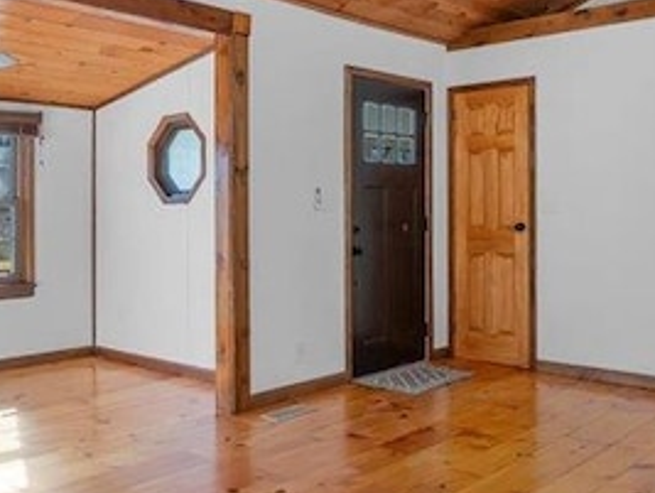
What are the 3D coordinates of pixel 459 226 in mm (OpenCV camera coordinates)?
(1007, -164, 6059)

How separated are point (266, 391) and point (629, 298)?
249 centimetres

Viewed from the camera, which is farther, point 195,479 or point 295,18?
point 295,18

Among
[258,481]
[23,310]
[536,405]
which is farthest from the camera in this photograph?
[23,310]

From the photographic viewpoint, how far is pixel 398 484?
3.37 meters

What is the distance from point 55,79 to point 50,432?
101 inches

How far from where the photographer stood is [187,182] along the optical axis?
18.1ft

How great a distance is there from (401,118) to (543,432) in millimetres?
2553

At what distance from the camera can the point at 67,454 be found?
3.70 metres

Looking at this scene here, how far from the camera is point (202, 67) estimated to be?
5248 mm

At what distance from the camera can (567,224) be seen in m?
5.52

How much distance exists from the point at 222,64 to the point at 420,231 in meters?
2.21

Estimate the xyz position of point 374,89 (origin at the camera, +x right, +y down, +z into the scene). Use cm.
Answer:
(32, -113, 547)

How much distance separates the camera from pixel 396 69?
18.3 feet

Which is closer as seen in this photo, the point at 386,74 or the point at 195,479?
the point at 195,479

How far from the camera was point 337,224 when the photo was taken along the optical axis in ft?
16.9

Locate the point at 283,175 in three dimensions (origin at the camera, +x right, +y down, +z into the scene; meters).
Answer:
(-0.29, -0.45, 4.76)

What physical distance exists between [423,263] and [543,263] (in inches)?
34.3

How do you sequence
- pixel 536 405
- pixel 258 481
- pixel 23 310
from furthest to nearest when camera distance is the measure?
pixel 23 310 > pixel 536 405 > pixel 258 481

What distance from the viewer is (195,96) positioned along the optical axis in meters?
5.32

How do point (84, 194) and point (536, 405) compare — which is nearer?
point (536, 405)

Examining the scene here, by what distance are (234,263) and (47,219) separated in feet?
7.52

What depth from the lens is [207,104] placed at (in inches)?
206
